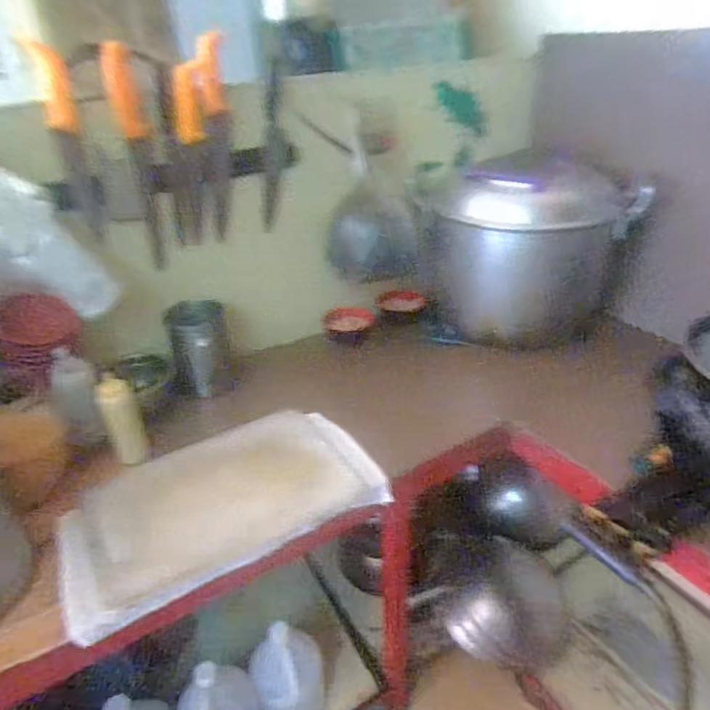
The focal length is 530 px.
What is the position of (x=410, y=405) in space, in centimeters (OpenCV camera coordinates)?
(13.7, 12.5, 132.4)

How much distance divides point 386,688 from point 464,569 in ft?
1.105

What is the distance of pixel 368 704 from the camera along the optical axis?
124.9 cm

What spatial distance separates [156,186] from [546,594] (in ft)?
4.293

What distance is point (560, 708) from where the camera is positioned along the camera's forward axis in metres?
1.207

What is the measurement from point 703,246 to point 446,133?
1.997ft

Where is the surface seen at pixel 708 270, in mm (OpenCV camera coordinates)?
(769, -184, 1162)

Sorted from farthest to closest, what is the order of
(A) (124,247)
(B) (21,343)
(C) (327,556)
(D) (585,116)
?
(C) (327,556) > (D) (585,116) > (A) (124,247) > (B) (21,343)

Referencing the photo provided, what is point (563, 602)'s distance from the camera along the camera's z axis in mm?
1360

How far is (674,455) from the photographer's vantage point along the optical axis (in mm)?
831

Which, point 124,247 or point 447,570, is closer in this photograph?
point 124,247

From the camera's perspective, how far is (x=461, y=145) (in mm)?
1239

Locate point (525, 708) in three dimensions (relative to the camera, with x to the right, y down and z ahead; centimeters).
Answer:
(39.7, 82.1, 124.1)

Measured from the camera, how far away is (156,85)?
0.859 m

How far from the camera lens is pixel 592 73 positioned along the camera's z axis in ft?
3.691

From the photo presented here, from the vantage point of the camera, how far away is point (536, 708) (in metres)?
1.231

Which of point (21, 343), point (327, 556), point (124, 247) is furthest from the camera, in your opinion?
point (327, 556)

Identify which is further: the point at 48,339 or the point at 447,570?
the point at 447,570

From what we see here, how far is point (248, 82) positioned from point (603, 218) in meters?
0.718

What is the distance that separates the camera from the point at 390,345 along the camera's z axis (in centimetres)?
128.2

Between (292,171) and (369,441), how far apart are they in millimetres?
651

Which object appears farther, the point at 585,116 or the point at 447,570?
the point at 447,570

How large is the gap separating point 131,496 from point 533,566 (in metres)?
1.024
